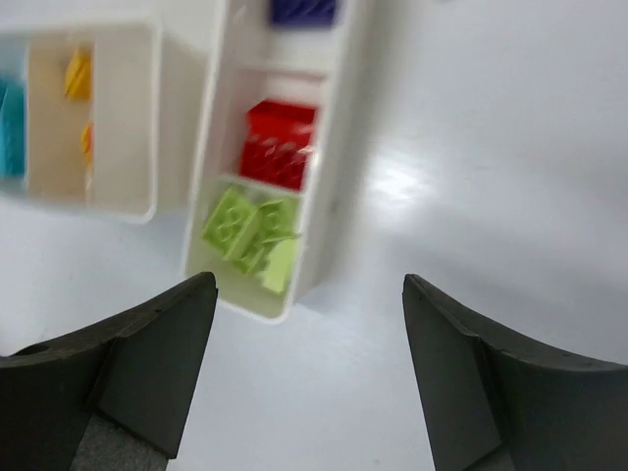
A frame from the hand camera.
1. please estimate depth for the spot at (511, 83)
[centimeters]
Roughly 26.1cm
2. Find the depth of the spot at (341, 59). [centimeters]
Roughly 24.6cm
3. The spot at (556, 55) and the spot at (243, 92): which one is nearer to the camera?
The spot at (556, 55)
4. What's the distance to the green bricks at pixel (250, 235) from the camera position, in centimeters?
Roughly 31.8cm
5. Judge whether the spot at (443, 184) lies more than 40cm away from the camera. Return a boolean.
False
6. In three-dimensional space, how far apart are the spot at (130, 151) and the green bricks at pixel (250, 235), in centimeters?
Roughly 14.1cm
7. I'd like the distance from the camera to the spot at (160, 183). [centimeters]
Roughly 27.0cm
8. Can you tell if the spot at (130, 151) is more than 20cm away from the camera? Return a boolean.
True
